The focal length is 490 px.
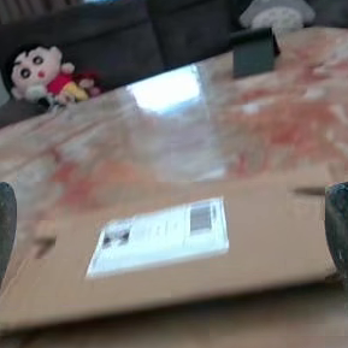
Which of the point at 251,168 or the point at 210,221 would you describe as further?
the point at 251,168

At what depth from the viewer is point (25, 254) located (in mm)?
430

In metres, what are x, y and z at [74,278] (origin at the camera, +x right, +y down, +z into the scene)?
(-0.074, 0.078, 0.358)

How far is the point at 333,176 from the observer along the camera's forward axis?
1.316 ft

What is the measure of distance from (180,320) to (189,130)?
36.0 cm

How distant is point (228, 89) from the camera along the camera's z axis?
76.2cm

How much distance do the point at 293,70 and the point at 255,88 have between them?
74 millimetres

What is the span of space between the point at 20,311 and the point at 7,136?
634mm

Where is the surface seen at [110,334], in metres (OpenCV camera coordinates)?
(-0.041, 0.102, 0.311)

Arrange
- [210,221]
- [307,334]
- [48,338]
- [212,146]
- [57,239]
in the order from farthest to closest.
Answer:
[212,146], [57,239], [210,221], [48,338], [307,334]

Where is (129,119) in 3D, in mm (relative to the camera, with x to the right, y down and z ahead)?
(-72, -86, 772)

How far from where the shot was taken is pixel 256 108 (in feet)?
2.098

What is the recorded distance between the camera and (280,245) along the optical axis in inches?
12.64

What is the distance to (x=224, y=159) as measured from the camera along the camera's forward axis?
1.684 ft

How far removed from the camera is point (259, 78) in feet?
2.512

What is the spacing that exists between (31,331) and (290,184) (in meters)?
0.227

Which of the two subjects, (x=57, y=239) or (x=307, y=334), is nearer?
(x=307, y=334)

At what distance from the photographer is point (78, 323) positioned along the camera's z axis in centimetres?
32.8

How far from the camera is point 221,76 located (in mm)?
845

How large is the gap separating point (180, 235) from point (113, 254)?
0.053 metres

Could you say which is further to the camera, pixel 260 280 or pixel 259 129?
pixel 259 129

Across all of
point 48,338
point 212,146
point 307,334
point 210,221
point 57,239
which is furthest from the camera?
point 212,146

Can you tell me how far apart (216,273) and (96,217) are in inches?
7.07
